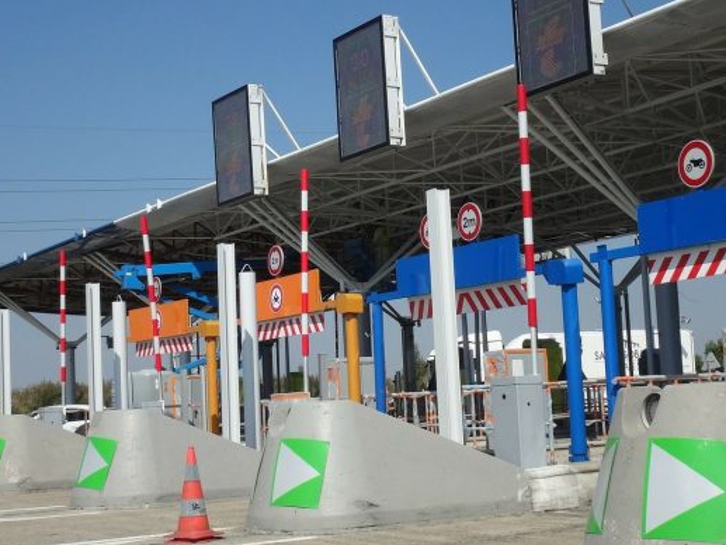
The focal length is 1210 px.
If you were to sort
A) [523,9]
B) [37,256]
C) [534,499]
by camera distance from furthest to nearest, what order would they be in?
[37,256] > [523,9] > [534,499]

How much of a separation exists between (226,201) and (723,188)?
21.1 metres

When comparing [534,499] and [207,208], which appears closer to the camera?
[534,499]

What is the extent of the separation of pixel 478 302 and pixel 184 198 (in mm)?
20930

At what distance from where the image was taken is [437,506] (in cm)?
1143

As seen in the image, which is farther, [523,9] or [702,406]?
[523,9]

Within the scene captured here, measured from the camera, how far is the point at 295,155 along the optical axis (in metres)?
32.0

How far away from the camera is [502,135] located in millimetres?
31395

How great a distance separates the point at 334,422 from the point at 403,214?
100ft

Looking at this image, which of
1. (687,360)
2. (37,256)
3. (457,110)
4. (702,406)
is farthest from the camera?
(687,360)

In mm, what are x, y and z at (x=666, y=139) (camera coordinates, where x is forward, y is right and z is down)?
(31538, 7929, -3469)

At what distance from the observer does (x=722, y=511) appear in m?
7.03

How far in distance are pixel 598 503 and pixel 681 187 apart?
30.3 m

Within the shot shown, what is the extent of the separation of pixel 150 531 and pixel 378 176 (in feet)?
81.7

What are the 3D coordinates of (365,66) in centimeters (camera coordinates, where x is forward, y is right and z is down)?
(2748, 6, -468)

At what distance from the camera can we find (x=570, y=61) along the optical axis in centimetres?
2208

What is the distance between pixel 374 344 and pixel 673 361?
23.3 feet

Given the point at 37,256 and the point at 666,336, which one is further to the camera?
the point at 37,256

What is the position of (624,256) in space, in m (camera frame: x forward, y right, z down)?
(16.84, 3.65, -0.23)

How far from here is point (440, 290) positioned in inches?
534

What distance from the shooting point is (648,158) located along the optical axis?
34.5m

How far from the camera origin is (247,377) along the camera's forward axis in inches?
691

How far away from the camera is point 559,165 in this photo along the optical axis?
34010 mm
